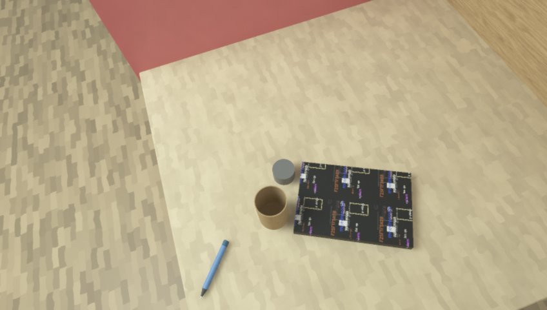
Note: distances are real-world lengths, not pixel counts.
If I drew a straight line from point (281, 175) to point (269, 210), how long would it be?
7.7 centimetres
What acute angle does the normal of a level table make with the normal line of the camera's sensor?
29°
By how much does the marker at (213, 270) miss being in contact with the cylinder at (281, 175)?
16.0 centimetres
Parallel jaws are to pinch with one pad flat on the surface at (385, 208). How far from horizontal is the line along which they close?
90°
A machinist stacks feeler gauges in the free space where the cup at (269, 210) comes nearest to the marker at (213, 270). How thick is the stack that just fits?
7.4 centimetres
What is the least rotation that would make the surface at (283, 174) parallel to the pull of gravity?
90°
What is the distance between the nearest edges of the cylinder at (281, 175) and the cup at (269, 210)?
3.9 centimetres
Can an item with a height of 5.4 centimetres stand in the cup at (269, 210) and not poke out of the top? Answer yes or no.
yes
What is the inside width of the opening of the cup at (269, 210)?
5.9 centimetres
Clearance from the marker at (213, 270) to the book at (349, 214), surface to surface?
13.0 centimetres
